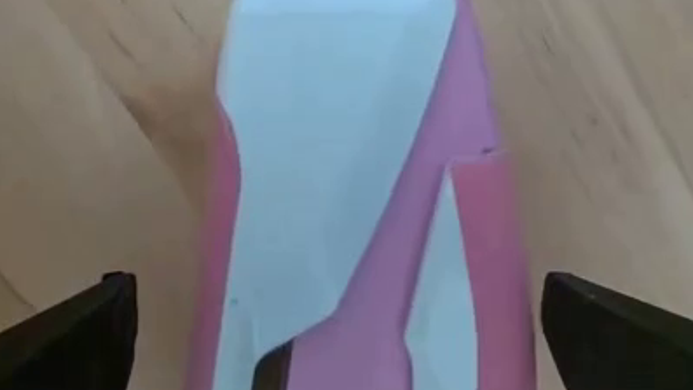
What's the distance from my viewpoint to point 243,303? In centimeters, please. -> 9.3 centimeters
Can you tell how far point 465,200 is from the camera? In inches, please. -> 3.6 inches
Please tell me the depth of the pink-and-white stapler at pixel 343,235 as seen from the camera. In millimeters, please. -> 91 millimeters
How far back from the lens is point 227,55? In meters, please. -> 0.082 meters
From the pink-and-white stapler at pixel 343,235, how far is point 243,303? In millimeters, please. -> 20 millimeters
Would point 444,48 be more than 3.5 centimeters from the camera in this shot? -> Yes
